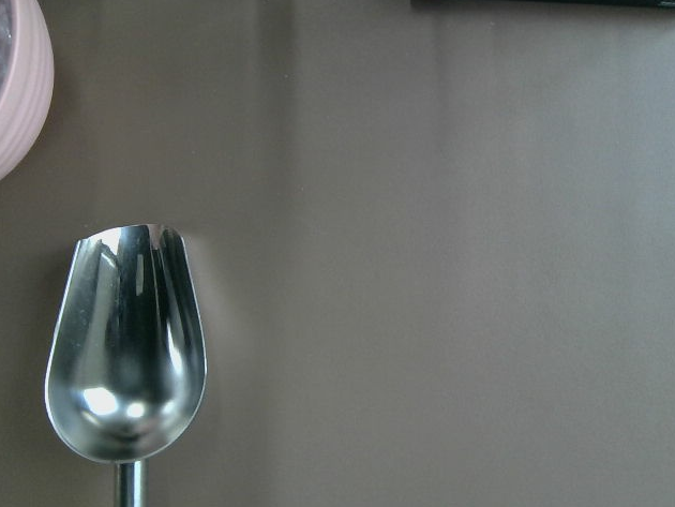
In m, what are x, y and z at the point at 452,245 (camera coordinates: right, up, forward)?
(0.078, 0.005, 0.337)

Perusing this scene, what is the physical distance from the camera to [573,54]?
1.122 feet

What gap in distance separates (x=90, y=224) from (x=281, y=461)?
0.675 feet

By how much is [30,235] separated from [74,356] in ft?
0.317

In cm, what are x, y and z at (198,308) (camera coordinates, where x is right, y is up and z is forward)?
(-9.4, -3.7, 33.7)

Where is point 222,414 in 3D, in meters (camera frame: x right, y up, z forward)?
(-0.077, -0.108, 0.333)

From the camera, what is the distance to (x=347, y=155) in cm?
33.9

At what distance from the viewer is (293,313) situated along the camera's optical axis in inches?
13.22

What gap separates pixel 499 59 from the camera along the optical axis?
34.2 centimetres

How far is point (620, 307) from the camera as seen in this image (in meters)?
0.336

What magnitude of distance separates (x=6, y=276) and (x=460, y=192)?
314mm

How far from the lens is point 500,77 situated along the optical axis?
0.341 m

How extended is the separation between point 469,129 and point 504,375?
0.169 metres

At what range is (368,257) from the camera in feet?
1.106

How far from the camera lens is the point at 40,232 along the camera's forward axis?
1.108 ft

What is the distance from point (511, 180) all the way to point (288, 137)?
0.156 metres

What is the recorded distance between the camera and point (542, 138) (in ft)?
1.115

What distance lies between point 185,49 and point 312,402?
0.257 m
